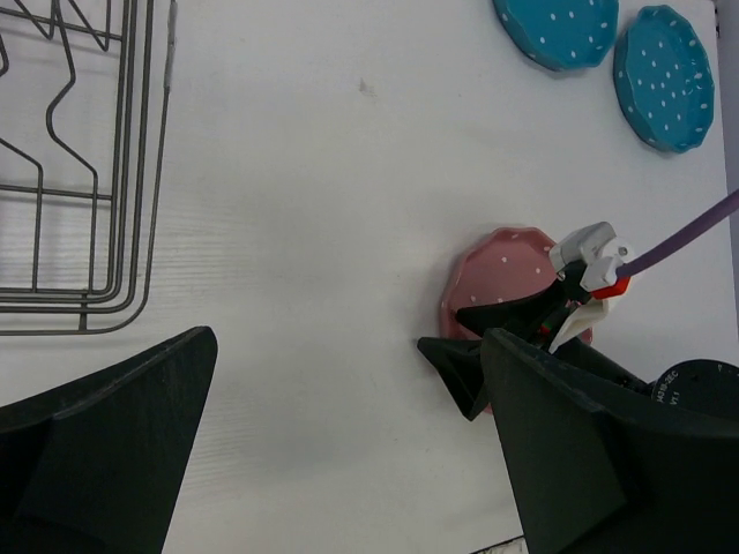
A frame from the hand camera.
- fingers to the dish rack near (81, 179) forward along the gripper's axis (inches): 6
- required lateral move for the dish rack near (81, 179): left
